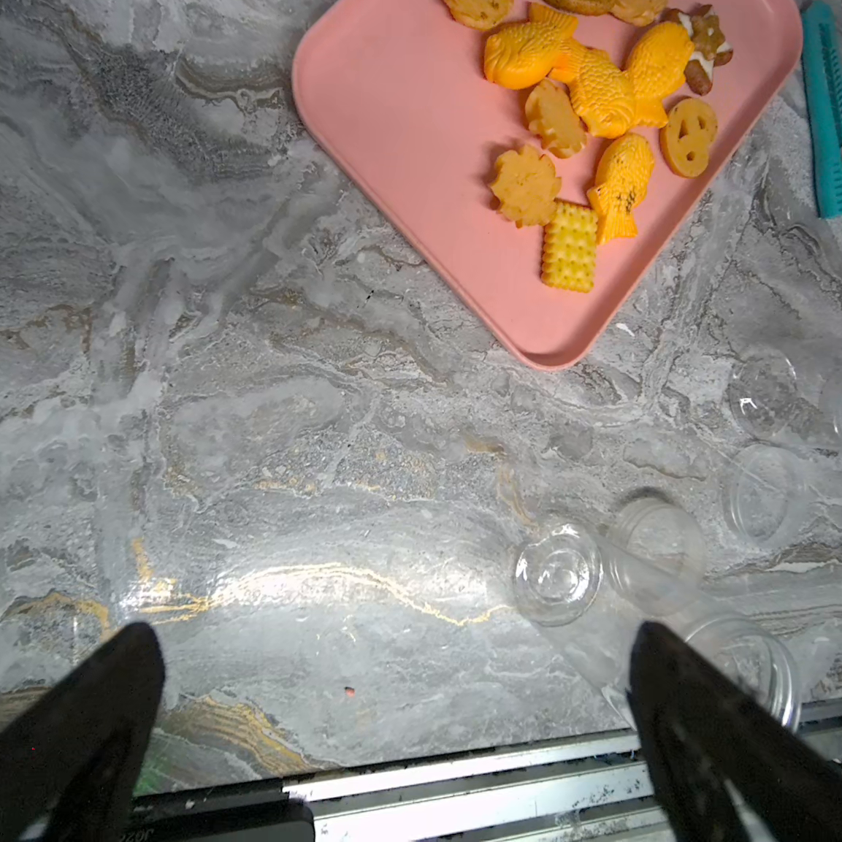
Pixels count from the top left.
end effector to the tray at 391,134 axial:
23.1 cm
left or right from the jaws to the cookies at 602,87:
right
the tray at 391,134 lateral offset from the gripper axis:
left by 0.4 cm
jaw tips to the cookies at 602,87 forward along the gripper's pointing direction:
26.1 cm
